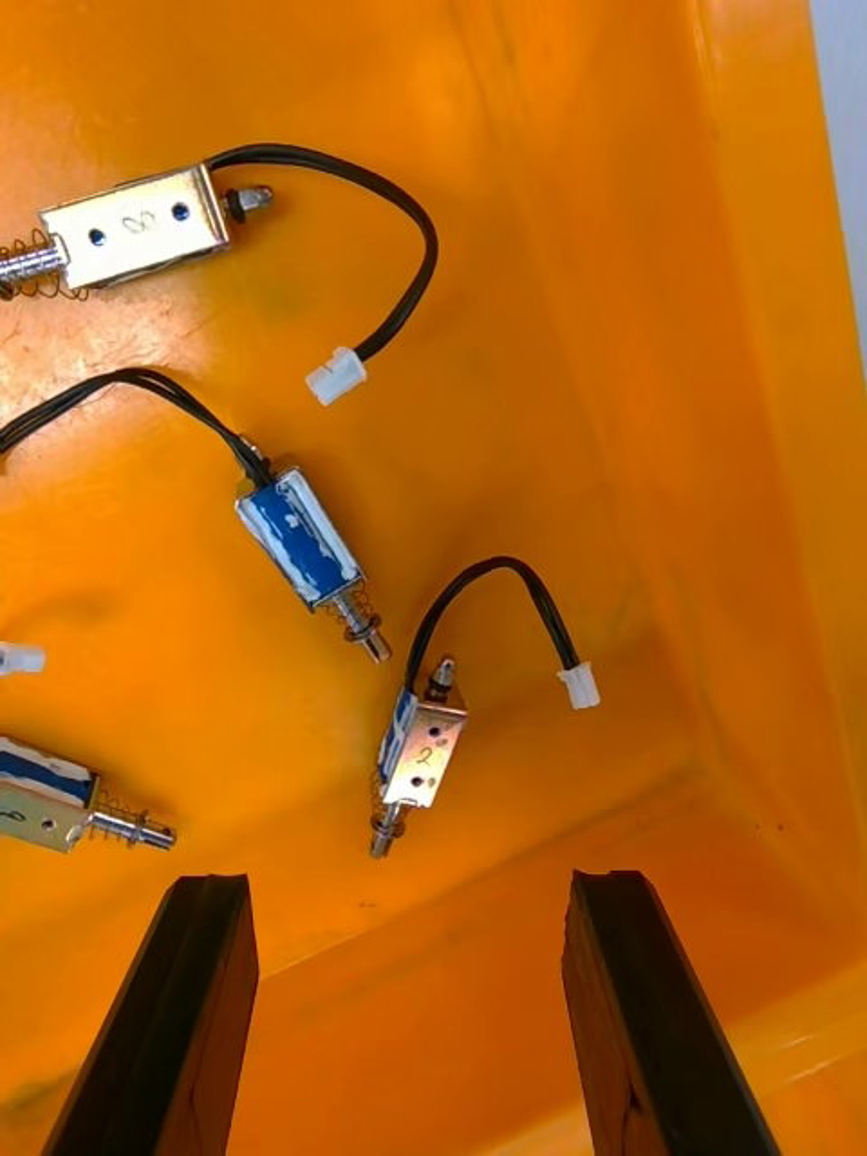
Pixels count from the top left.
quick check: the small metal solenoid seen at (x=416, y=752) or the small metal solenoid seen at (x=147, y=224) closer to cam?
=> small metal solenoid seen at (x=147, y=224)
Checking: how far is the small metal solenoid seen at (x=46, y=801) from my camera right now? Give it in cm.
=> 16.0
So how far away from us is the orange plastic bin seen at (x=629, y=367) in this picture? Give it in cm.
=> 14.1
